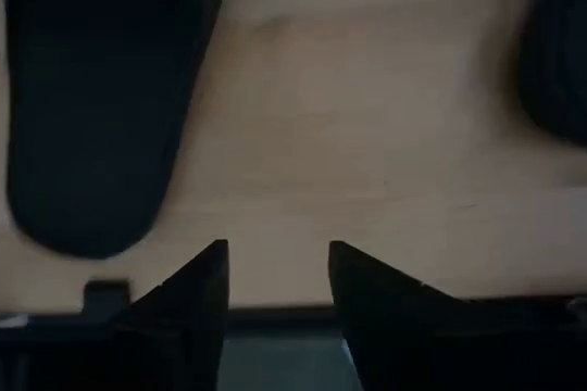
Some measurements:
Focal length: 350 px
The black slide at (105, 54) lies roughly 0.144 m from the fingertips.
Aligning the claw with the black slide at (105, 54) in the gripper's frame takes 0.084 m to the left and 0.064 m up.
